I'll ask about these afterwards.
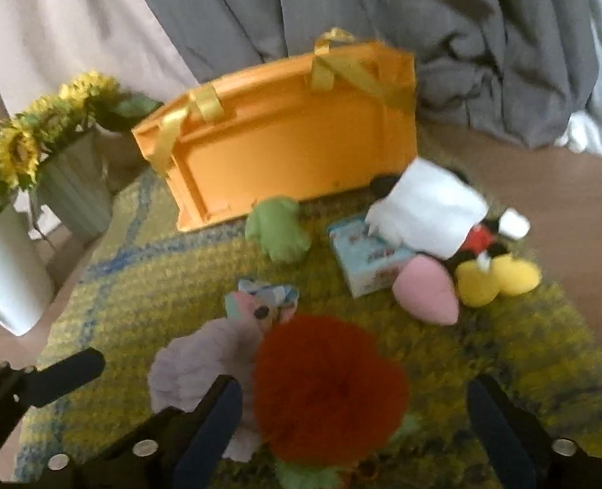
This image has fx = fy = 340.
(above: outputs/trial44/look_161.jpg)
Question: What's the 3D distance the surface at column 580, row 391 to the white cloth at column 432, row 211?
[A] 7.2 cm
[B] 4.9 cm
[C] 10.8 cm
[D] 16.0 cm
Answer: D

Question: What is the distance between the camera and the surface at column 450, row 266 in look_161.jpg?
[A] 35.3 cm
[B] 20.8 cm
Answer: B

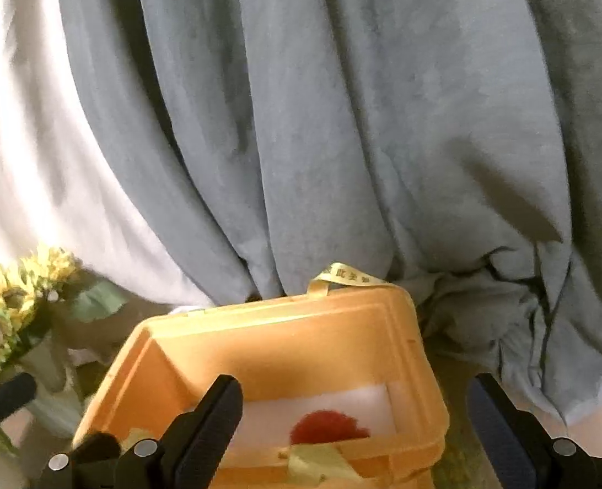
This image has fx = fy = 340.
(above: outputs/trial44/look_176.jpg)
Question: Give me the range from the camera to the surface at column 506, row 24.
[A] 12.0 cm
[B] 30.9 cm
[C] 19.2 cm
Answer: C

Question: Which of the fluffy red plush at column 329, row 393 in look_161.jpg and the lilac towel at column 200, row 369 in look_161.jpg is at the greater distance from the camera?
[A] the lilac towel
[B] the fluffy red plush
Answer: A

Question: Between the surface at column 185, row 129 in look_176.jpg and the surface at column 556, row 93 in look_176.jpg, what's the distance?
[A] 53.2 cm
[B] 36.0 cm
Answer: B

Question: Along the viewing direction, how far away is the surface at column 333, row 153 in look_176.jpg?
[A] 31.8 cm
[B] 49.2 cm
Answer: A

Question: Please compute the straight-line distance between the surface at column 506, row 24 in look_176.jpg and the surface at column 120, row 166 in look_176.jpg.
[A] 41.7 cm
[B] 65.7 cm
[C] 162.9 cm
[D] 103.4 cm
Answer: A

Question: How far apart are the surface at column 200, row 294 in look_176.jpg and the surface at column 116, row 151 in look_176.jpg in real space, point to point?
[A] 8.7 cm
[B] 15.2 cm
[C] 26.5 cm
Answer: C

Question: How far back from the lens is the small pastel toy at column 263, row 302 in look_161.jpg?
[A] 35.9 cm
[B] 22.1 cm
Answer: B

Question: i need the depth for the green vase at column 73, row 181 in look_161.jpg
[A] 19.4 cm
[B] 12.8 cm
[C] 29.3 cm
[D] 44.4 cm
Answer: D

